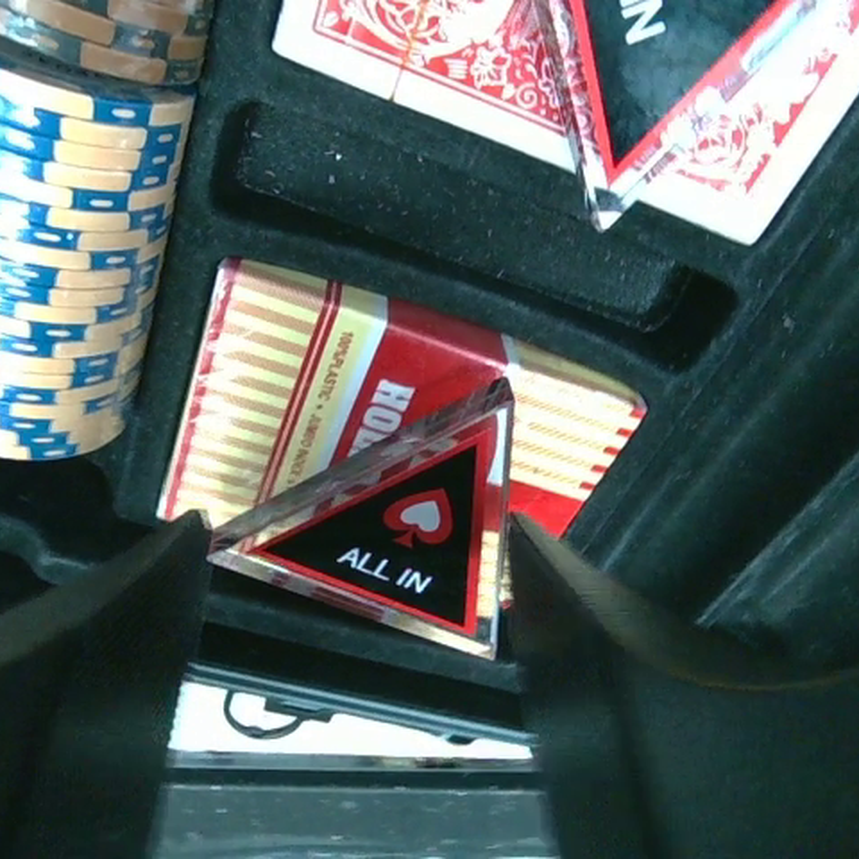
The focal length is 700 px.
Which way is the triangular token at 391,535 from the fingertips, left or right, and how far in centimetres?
0.8 cm to the right

